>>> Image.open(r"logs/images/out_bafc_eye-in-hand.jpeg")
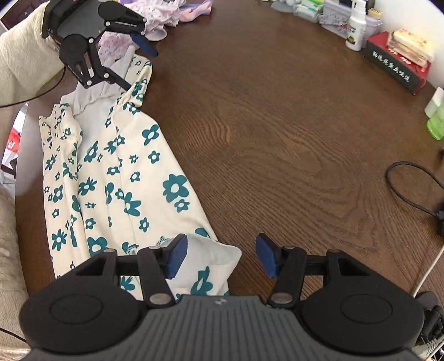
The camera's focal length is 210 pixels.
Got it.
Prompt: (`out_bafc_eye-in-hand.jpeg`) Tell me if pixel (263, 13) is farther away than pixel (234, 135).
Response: yes

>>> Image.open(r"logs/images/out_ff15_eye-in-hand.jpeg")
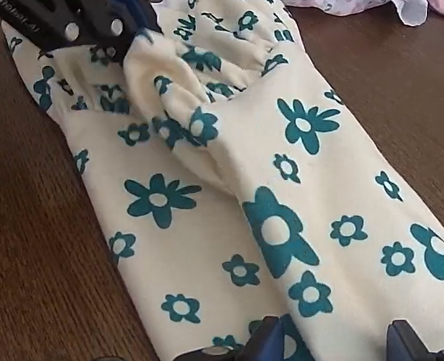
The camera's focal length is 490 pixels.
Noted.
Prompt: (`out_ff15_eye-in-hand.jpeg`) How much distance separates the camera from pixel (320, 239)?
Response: It's 16.7 cm away.

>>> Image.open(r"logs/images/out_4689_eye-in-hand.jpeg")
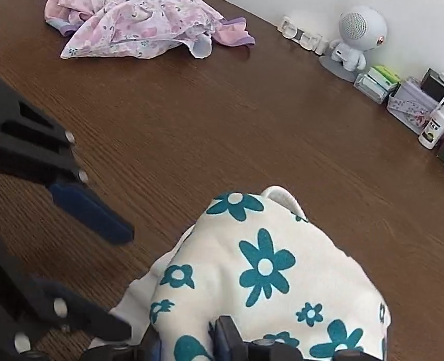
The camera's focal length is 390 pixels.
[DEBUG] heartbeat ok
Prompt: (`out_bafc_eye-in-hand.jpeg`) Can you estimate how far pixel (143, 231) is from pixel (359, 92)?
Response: It's about 30.3 cm.

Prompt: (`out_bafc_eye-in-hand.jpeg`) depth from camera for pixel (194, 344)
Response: I'd estimate 3.8 cm.

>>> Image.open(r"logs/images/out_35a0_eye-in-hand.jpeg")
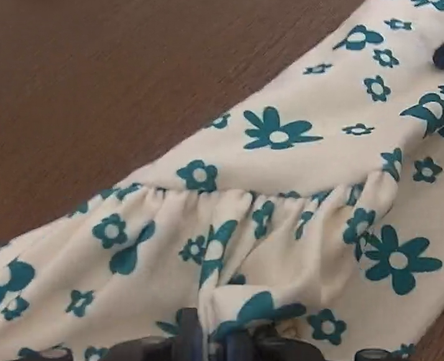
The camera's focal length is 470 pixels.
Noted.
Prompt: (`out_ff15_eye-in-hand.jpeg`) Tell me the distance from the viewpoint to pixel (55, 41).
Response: I'd say 18.5 cm.

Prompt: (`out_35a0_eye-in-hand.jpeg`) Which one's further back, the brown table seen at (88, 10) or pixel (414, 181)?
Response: Probably the brown table seen at (88, 10).

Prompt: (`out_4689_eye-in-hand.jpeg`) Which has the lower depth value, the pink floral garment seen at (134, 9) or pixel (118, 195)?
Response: Pixel (118, 195) is closer.

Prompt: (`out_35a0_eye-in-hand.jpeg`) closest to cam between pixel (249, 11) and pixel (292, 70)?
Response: That's pixel (292, 70).

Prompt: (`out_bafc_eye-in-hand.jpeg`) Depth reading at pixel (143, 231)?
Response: Estimated at 18.8 cm.

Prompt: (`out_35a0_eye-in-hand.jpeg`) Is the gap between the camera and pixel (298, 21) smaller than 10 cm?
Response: no

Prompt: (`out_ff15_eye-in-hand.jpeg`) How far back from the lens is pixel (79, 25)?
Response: About 19.2 cm from the camera.

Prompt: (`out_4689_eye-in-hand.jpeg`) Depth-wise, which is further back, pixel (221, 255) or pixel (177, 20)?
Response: Pixel (177, 20) is further away.

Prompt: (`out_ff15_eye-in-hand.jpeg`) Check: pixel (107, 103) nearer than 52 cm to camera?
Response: yes

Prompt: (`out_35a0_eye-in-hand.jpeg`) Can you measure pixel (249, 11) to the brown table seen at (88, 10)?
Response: Around 14.4 cm, point to point.

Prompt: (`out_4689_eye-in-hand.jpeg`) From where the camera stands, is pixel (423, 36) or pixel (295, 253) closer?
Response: That would be pixel (295, 253).

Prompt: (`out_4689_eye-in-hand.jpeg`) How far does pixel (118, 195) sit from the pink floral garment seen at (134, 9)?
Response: About 27.1 cm, straight-line.

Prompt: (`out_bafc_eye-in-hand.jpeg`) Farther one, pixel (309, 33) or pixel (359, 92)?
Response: Pixel (309, 33) is more distant.

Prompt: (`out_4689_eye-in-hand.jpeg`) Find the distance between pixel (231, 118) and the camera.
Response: It's 40.3 cm away.

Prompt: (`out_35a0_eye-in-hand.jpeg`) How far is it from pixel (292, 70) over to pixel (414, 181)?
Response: Around 7.9 cm, point to point.

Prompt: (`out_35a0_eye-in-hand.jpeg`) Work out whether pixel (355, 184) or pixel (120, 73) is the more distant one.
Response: I'd go with pixel (120, 73).

